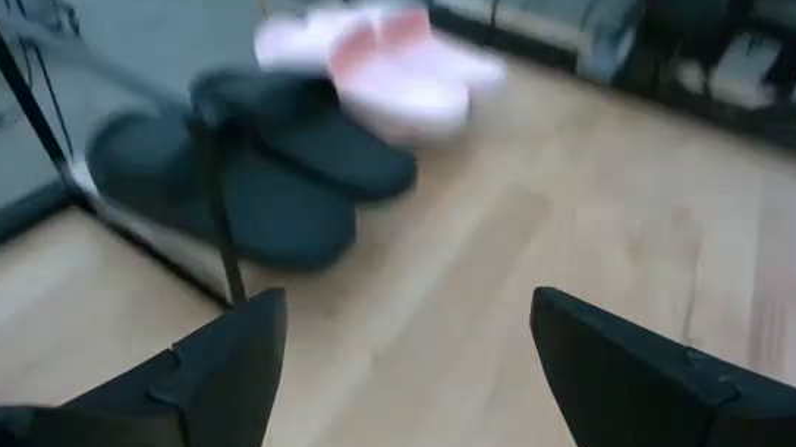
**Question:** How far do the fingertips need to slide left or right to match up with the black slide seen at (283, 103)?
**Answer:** 0.086 m to the left

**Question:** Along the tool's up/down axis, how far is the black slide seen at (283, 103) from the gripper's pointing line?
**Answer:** 0.019 m up

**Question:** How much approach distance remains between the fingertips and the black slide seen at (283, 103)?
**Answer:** 0.326 m

